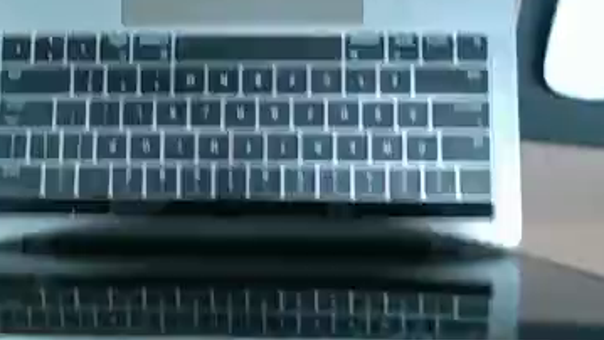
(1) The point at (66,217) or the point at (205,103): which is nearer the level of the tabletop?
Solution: the point at (205,103)
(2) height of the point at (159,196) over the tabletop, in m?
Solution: around 0.086 m
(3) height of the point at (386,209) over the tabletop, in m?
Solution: around 0.087 m
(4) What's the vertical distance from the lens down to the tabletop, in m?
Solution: around 0.423 m
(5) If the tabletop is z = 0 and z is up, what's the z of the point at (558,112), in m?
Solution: around 0.000 m
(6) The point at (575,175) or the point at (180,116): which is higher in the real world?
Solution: the point at (180,116)
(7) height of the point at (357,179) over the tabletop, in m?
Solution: around 0.082 m
